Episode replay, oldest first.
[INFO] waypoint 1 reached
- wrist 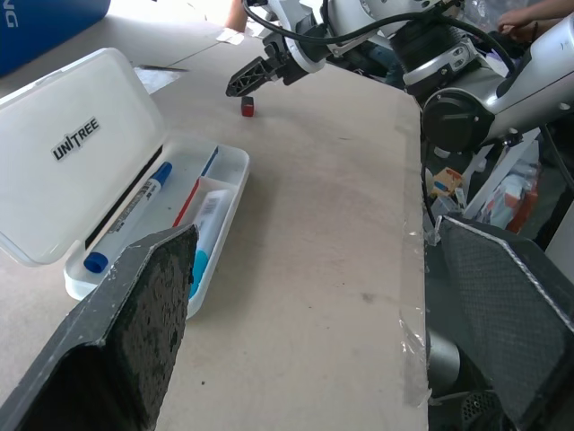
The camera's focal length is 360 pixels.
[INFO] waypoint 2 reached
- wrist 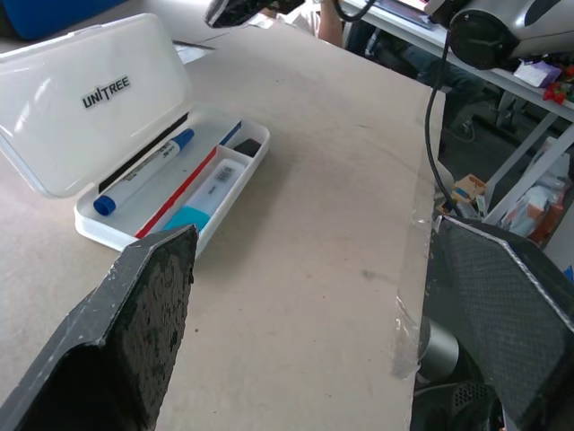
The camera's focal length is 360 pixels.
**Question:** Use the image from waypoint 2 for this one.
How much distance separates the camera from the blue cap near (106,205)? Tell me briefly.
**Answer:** It's 24.2 cm away.

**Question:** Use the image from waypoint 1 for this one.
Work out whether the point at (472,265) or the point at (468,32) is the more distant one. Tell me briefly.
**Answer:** That's the point at (468,32).

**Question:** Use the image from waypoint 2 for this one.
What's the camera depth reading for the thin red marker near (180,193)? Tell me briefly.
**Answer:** About 27.8 cm from the camera.

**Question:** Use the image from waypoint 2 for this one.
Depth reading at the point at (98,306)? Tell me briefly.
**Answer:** I'd say 6.1 cm.

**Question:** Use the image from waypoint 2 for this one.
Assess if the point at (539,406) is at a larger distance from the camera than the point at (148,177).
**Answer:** No.

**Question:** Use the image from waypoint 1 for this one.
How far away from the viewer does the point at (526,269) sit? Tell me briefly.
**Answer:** 6.6 cm from the camera.

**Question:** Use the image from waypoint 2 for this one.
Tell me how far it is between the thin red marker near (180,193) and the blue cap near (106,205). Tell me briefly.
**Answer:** It's about 5.5 cm.

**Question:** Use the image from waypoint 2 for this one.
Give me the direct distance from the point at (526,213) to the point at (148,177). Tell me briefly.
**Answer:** Somewhere around 135.0 cm.

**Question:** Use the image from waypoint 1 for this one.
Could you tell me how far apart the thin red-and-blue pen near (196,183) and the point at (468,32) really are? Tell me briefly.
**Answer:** Roughly 26.9 cm.

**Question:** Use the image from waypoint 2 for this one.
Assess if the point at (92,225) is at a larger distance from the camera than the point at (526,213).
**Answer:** No.

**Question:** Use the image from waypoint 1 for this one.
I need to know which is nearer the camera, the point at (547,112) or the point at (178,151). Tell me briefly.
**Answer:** That's the point at (547,112).

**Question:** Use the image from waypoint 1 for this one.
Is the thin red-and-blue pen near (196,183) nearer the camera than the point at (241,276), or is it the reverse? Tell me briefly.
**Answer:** The point at (241,276) is closer.

